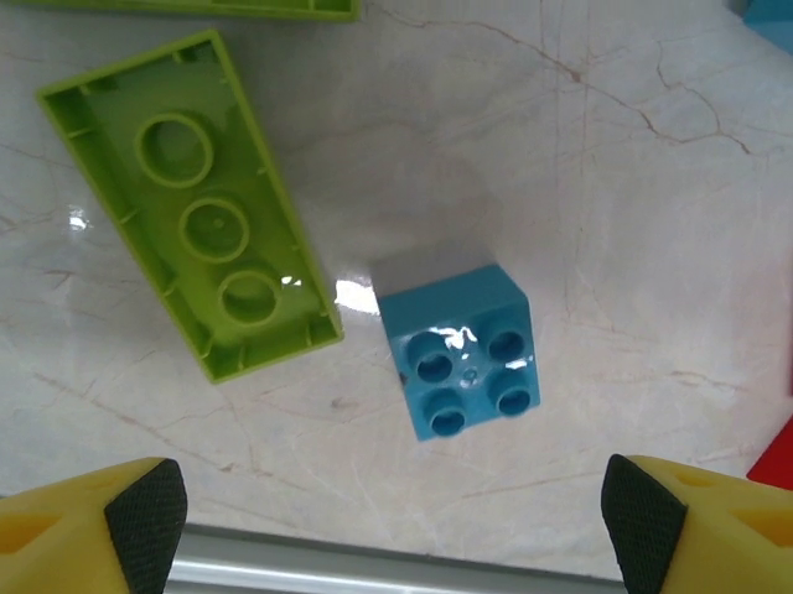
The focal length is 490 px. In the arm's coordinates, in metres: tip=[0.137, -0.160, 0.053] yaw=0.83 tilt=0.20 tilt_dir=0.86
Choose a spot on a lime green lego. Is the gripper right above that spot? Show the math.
Lime green lego: at (157, 126)
Spot straight below the gripper: (362, 366)
Offset right in the picture ≈ -0.037 m
Offset up in the picture ≈ 0.063 m
Picture right, in the arm's axes = (cos(yaw), sin(yaw)) = (cos(0.83), sin(0.83)) = (0.675, 0.738)
Picture up, in the arm's axes = (-sin(yaw), cos(yaw)) = (-0.738, 0.675)
Move = offset right × picture right + offset up × picture up = -0.037 × (0.675, 0.738) + 0.063 × (-0.738, 0.675) = (-0.071, 0.015) m
New position = tip + move = (0.137, -0.160) + (-0.071, 0.015) = (0.066, -0.145) m
Length of the move = √((-0.071)² + 0.015²) = 0.073 m
Lined up (within 0.02 m)? 0.073 ≥ 0.02, so no
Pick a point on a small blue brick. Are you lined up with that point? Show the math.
Small blue brick: at (459, 331)
Spot straight below the gripper: (362, 366)
Offset right in the picture ≈ 0.019 m
Offset up in the picture ≈ 0.019 m
Picture right, in the arm's axes = (cos(yaw), sin(yaw)) = (cos(0.83), sin(0.83)) = (0.675, 0.738)
Picture up, in the arm's axes = (-sin(yaw), cos(yaw)) = (-0.738, 0.675)
Move = offset right × picture right + offset up × picture up = 0.019 × (0.675, 0.738) + 0.019 × (-0.738, 0.675) = (-0.001, 0.027) m
New position = tip + move = (0.137, -0.160) + (-0.001, 0.027) = (0.136, -0.133) m
Length of the move = √((-0.001)² + 0.027²) = 0.027 m
Lined up (within 0.02 m)? 0.027 ≥ 0.02, so no
